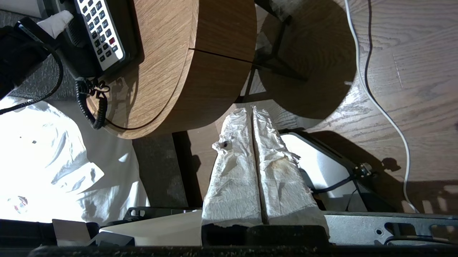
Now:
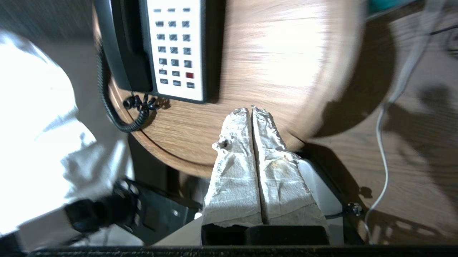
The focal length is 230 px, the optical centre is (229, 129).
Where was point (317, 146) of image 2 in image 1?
[319, 132]
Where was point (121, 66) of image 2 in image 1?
[69, 56]
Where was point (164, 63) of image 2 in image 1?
[98, 44]
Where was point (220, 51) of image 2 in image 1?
[133, 19]
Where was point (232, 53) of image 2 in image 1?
[140, 16]
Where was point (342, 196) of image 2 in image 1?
[345, 159]
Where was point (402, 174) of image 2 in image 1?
[417, 128]
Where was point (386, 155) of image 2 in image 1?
[389, 114]
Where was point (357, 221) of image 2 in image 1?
[398, 203]
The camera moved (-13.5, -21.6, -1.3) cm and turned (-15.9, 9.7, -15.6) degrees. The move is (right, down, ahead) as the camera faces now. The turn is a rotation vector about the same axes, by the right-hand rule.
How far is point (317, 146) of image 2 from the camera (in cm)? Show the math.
Same point in image 1: (319, 132)
Lens distortion: small
With the camera's turn undone = (319, 132) rotated by (15.9, -9.7, 15.6) degrees = (283, 88)
Shift in y = 88 − 146 = -58 px
Pixels from centre = 88 − 129 = -41 px
Depth = (focal length × move down − pixels from centre × move ahead) / shift = (230 × (-21.6) − (-41) × (-1.3)) / (-58) = (-4968 − 53.3) / (-58) = -5021.3 / (-58) = 86.6 cm
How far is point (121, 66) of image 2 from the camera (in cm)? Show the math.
Same point in image 1: (69, 56)
Lens distortion: small
With the camera's turn undone = (69, 56) rotated by (15.9, -9.7, 15.6) degrees = (9, -109)
Shift in y = -109 − 66 = -175 px
Pixels from centre = -109 − 129 = -238 px
Depth = (focal length × move down − pixels from centre × move ahead) / shift = (230 × (-21.6) − (-238) × (-1.3)) / (-175) = (-4968 − 309.4) / (-175) = -5277.4 / (-175) = 30.2 cm
